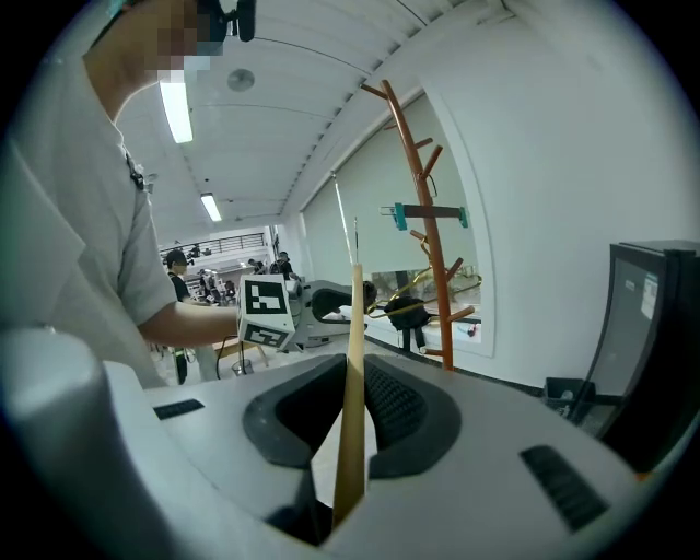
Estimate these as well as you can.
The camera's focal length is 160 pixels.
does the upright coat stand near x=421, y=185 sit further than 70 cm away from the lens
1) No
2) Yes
1

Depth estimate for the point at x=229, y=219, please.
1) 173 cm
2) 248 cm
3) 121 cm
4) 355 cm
4

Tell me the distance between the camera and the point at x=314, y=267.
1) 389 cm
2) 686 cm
1

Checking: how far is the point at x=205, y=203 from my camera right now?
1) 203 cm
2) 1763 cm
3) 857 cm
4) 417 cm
1

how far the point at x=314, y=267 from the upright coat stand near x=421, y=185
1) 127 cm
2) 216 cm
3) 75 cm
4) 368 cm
4

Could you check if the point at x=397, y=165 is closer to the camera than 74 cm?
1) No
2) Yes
1

